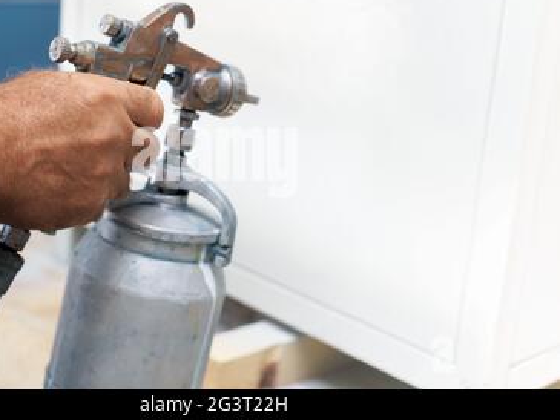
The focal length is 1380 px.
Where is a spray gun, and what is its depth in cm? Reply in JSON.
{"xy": [131, 224], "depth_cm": 93.5}
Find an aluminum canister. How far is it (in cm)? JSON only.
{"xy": [141, 296], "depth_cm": 92.6}
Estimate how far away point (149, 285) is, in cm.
92.8
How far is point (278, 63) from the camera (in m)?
1.14
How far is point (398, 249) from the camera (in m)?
1.06
